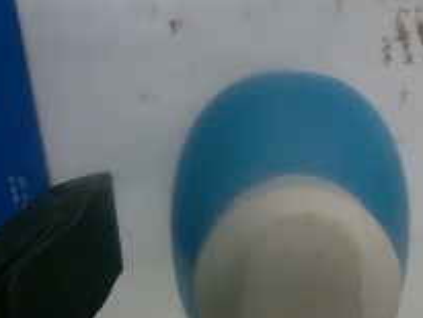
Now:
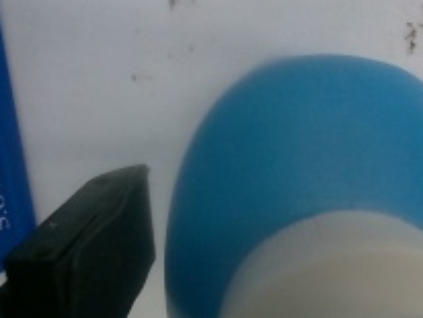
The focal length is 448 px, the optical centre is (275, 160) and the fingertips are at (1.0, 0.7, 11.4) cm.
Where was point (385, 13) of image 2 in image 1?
[361, 30]
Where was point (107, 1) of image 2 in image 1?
[117, 31]
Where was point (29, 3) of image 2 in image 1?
[51, 36]
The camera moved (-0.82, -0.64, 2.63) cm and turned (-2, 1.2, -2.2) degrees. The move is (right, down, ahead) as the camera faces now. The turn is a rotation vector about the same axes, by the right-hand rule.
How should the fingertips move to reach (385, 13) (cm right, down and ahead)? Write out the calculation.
Same point in image 1: (361, 30)
Lens distortion: small
With the camera's turn undone = (361, 30) rotated by (2, -1.2, 2.2) degrees = (357, 17)
Disparity in x = 357 − 385 = -28 px
Pixels from centre = 357 − 275 = 82 px
Depth = (focal length × move right − pixels from centre × move ahead) / disparity = (448 × (-0.82) − 82 × 2.63) / (-28) = (-367.36 − 215.66) / (-28) = -583.02 / (-28) = 20.8 cm
Right of the camera = (x − centre x) × depth / focal length = (385 − 275) × 20.8 / 448 = 5.1 cm
Down from the camera = (y − centre y) × depth / focal length = (13 − 160) × 20.8 / 448 = -6.8 cm
From the fingertips = (right, down, depth) − fingertips = (5.1, -6.8, 20.8) − (1.0, 0.7, 11.4) = (4.1, -7.5, 9.4) cm
Between the fingers? no
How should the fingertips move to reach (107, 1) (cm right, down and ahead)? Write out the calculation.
Same point in image 1: (117, 31)
Lens distortion: small
With the camera's turn undone = (117, 31) rotated by (2, -1.2, 2.2) degrees = (110, 7)
Disparity in y = 7 − 1 = 6 px, too small to triangulate
Estimated depth ≈ 21.3 cm
Right of the camera = (x − centre x) × depth / focal length = (107 − 275) × 21.3 / 448 = -8.0 cm
Down from the camera = (y − centre y) × depth / focal length = (1 − 160) × 21.3 / 448 = -7.6 cm
From the fingertips = (right, down, depth) − fingertips = (-8.0, -7.6, 21.3) − (1.0, 0.7, 11.4) = (-9.0, -8.3, 9.9) cm
Between the fingers? no
